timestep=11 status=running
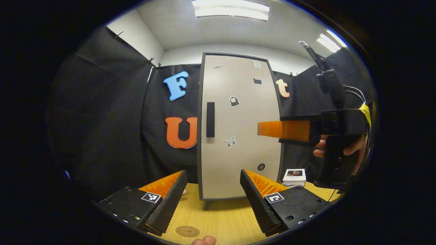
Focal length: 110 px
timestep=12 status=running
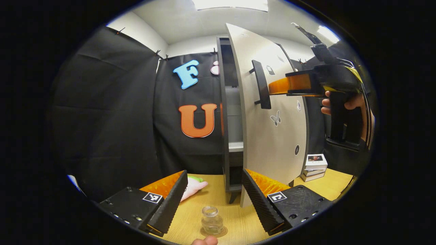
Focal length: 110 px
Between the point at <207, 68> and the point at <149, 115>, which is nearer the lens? The point at <149, 115>
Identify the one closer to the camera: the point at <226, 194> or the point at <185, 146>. The point at <226, 194>
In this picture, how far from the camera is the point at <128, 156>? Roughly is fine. 57 cm
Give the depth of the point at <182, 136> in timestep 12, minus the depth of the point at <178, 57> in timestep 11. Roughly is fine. -55 cm
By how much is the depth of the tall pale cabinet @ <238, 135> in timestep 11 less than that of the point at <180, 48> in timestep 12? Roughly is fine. 65 cm
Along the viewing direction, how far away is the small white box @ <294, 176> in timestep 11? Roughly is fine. 47 cm
